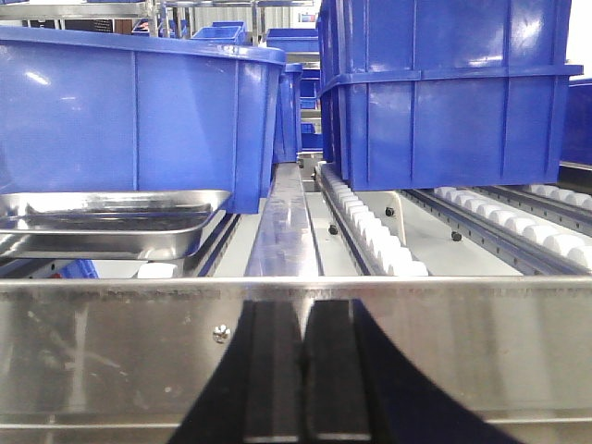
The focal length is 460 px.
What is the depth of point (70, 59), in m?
0.45
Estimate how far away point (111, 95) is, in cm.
45.9
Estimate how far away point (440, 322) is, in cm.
21.9
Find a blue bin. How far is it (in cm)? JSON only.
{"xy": [130, 121], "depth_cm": 46.7}
